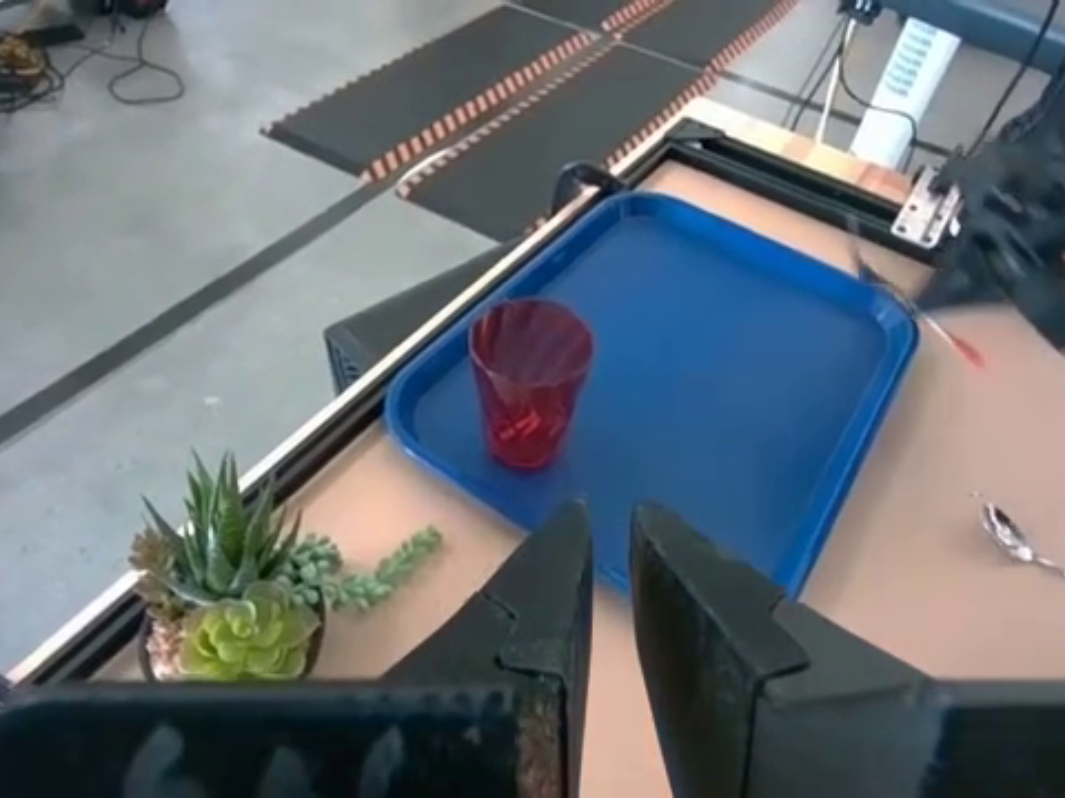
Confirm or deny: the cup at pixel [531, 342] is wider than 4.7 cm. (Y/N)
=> Y
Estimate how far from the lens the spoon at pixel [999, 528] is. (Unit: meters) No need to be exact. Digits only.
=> 0.58
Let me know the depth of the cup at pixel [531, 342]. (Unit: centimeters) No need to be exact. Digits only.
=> 56
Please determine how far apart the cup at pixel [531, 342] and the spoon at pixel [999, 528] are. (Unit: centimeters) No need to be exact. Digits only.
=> 41
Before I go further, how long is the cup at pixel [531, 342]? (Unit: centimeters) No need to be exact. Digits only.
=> 13
